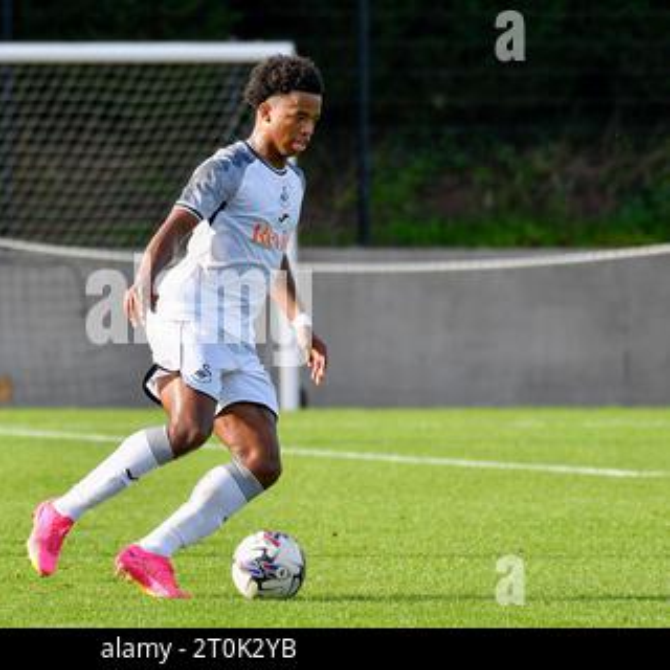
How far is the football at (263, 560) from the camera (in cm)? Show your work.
Edge pixels: (230, 564), (306, 564)
True span ≈ 26.2 cm
Span in the image = 306 - 230 = 76 px
Focal length ≈ 4350 px
Distance from the camera = focal length * true span / span in the image = 4350 * 26.2 / 76 = 1499.6 cm
